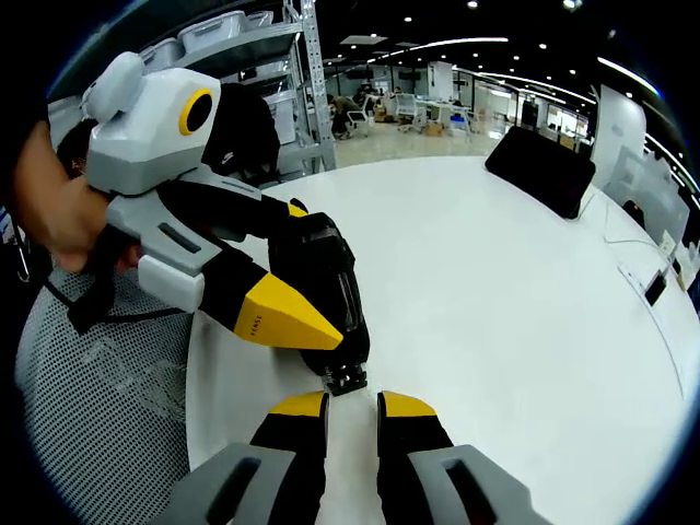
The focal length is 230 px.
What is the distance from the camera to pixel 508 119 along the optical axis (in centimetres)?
341.6

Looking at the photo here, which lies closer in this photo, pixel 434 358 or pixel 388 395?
pixel 388 395

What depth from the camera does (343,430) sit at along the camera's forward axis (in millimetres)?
120

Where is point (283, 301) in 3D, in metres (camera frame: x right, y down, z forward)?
(-0.031, 0.011, 0.100)

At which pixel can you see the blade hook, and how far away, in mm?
(347, 380), 136 mm

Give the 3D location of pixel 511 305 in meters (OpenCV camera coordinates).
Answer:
(0.141, 0.026, 0.170)

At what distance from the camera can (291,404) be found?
0.286 ft

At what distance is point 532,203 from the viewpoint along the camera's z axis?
0.291m

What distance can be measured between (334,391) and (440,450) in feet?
0.314

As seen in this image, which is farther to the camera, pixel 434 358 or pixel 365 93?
pixel 365 93

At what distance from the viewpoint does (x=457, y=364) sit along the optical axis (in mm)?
142

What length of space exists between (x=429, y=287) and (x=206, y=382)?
8.19 inches

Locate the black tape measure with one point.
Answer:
(323, 273)

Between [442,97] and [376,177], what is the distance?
5.250 metres

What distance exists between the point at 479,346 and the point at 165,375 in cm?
27.3

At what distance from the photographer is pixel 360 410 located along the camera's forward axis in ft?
0.425

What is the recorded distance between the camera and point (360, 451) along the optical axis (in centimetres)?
10.9

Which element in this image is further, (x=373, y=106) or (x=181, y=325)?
(x=373, y=106)

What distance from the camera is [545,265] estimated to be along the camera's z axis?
7.70 inches
